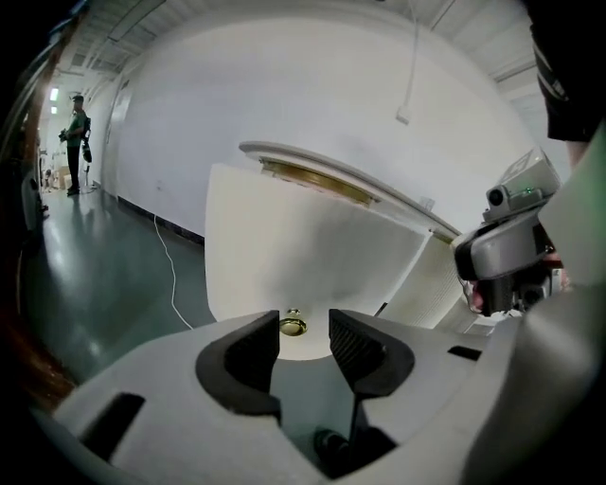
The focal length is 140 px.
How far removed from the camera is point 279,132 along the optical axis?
29.04 inches

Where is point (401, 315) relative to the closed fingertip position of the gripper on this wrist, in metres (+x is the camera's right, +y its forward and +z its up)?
(0.583, 0.602, -0.403)

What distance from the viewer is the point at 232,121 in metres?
0.731

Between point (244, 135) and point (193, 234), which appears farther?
point (193, 234)

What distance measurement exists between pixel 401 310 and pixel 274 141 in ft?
4.193

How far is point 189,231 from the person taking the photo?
1047 millimetres

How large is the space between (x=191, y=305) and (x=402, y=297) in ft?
3.873

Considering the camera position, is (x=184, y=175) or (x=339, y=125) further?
(x=184, y=175)

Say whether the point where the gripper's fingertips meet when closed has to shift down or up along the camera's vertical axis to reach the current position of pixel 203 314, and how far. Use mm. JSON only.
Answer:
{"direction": "down", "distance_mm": 328}

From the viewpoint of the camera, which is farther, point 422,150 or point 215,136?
point 215,136

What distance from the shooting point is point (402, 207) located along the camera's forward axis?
1.009ft

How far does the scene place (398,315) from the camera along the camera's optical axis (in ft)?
2.364

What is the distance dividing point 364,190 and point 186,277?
1.055 metres

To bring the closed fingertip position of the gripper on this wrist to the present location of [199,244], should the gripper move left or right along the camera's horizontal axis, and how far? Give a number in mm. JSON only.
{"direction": "left", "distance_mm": 907}

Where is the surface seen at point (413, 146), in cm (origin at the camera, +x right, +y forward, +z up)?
(68.2, 66.1, 59.0)

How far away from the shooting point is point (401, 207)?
30.8cm

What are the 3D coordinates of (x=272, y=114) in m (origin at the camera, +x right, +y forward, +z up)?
(-0.194, 0.700, 0.786)

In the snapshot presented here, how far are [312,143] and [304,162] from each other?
65.0cm

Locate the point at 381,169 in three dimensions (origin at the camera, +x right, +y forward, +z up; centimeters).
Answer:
(46.3, 74.2, 43.2)

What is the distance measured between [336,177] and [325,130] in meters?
0.685

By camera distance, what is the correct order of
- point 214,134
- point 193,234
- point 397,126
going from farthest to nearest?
point 193,234
point 214,134
point 397,126

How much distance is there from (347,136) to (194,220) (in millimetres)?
1270

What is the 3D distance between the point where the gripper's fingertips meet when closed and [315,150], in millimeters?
874

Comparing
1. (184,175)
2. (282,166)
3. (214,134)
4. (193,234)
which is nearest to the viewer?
(282,166)

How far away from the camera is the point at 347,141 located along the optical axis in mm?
716

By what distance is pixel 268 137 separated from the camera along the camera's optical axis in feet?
2.476

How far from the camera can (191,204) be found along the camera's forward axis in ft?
3.150
